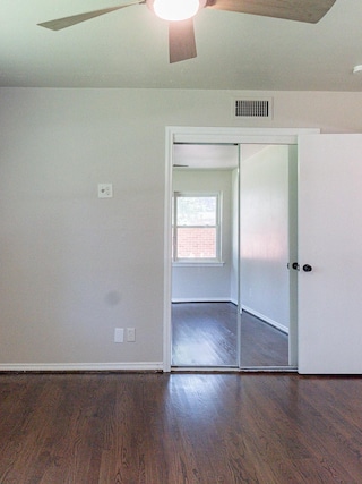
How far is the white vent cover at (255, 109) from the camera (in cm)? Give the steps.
Edges: (233, 108), (271, 108)
Physical size ≈ 32.4 cm
Size in pixels = 271 - 233 = 38 px
Focal length ≈ 370 px
Depth = focal length · physical size / size in pixels = 370 · 32.4 / 38 = 315.5 cm
